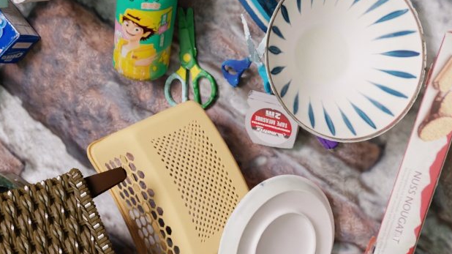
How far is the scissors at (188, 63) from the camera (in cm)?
80.7
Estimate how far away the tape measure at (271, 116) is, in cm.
75.3
